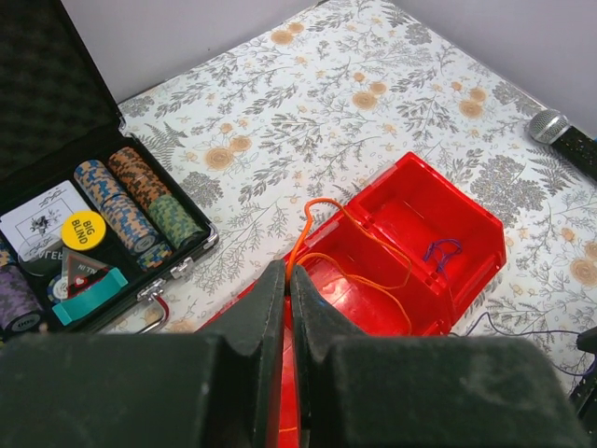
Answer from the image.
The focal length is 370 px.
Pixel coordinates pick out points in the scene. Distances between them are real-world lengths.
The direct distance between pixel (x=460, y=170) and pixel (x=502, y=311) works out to 21 cm.
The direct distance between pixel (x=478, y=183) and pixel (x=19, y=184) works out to 63 cm.
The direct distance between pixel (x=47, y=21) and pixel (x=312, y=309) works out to 45 cm.
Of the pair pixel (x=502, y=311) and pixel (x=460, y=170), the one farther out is pixel (x=460, y=170).
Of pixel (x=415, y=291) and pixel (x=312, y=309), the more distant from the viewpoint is pixel (x=415, y=291).
